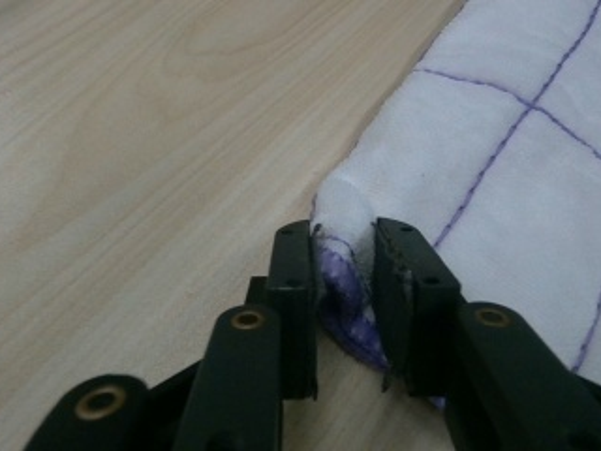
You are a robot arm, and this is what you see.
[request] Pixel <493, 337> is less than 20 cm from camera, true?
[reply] yes
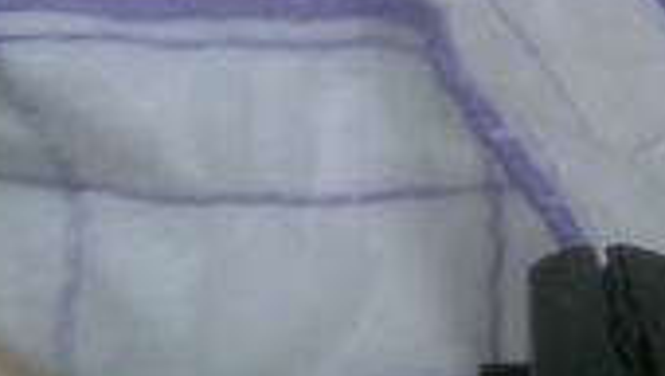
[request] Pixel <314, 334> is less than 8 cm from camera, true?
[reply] no
